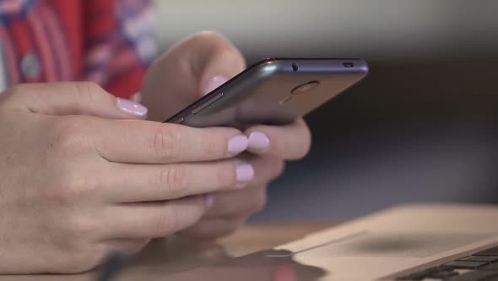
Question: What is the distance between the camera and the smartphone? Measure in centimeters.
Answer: around 46.6 cm

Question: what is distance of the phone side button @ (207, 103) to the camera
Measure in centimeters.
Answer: around 46.3 cm

